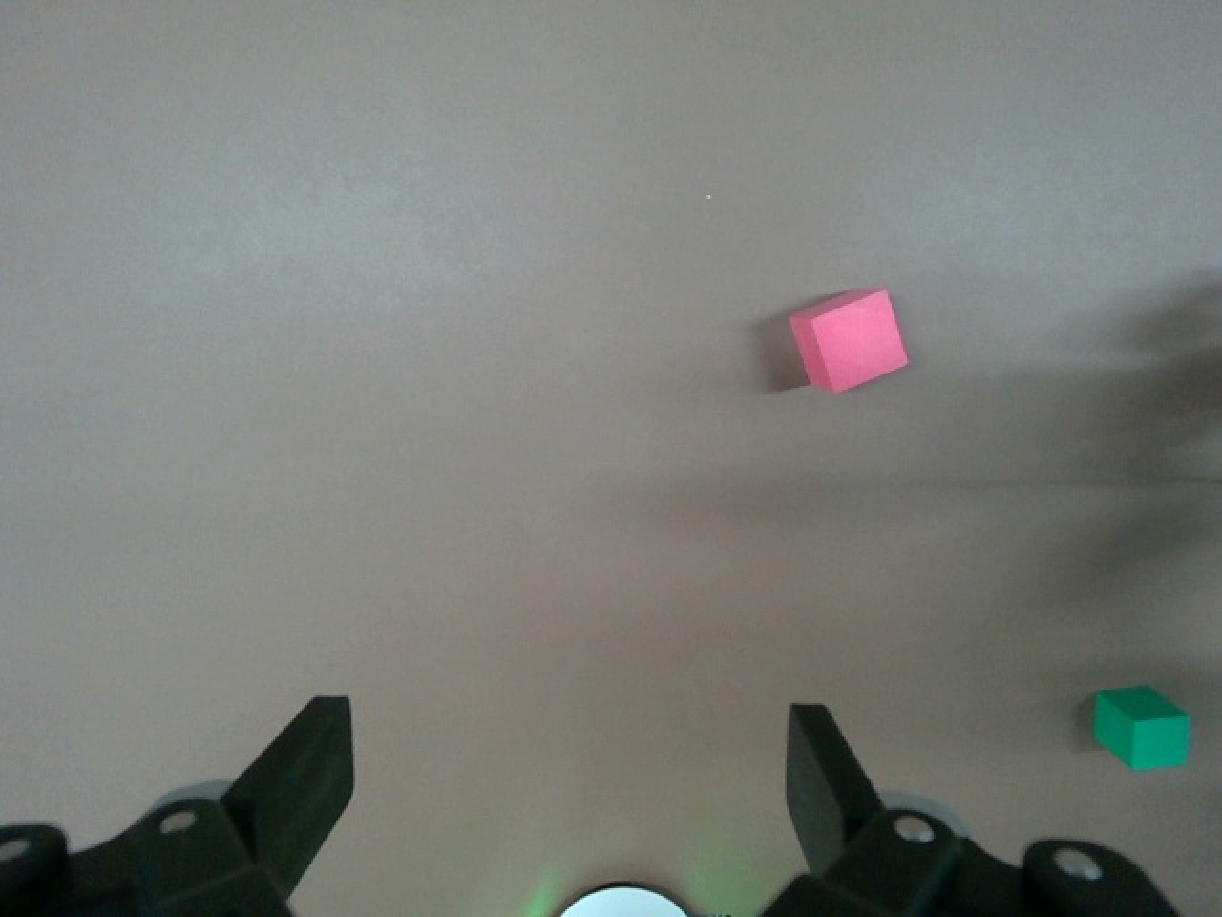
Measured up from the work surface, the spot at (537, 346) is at 0.0 inches.
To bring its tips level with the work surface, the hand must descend 18.1 inches.
